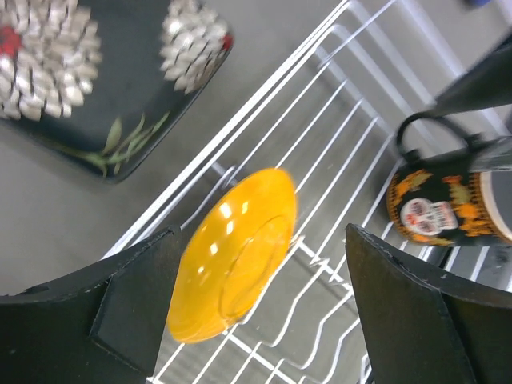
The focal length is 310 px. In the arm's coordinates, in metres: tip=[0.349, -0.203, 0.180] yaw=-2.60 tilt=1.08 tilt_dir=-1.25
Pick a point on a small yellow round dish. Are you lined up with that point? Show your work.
Small yellow round dish: at (238, 244)
Where the gripper would land if lowered vertically: (228, 236)
Offset right in the image ≈ 0.008 m
Offset up in the image ≈ -0.005 m
Image right, in the arm's axes = (cos(yaw), sin(yaw)) = (cos(-2.60), sin(-2.60)) = (-0.857, -0.516)
Image up, in the arm's axes = (-sin(yaw), cos(yaw)) = (0.516, -0.857)
Move = offset right * image right + offset up * image up = 0.008 * (-0.857, -0.516) + (-0.005) * (0.516, -0.857) = (-0.009, 0.000) m
New position = tip + move = (0.349, -0.203) + (-0.009, 0.000) = (0.340, -0.203) m
Length of the move = sqrt((-0.009)^2 + 0.000^2) = 0.009 m
Lined up (within 0.02 m)? 0.009 < 0.02, so yes
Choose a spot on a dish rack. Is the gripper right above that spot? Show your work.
Dish rack: at (310, 123)
Where the gripper would land if lowered vertically: (228, 236)
Offset right in the image ≈ 0.125 m
Offset up in the image ≈ 0.135 m
Image right, in the arm's axes = (cos(yaw), sin(yaw)) = (cos(-2.60), sin(-2.60)) = (-0.857, -0.516)
Image up, in the arm's axes = (-sin(yaw), cos(yaw)) = (0.516, -0.857)
Move = offset right * image right + offset up * image up = 0.125 * (-0.857, -0.516) + 0.135 * (0.516, -0.857) = (-0.037, -0.180) m
New position = tip + move = (0.349, -0.203) + (-0.037, -0.180) = (0.312, -0.383) m
Length of the move = sqrt((-0.037)^2 + (-0.180)^2) = 0.184 m
Lined up (within 0.02 m)? 0.184 >= 0.02, so no
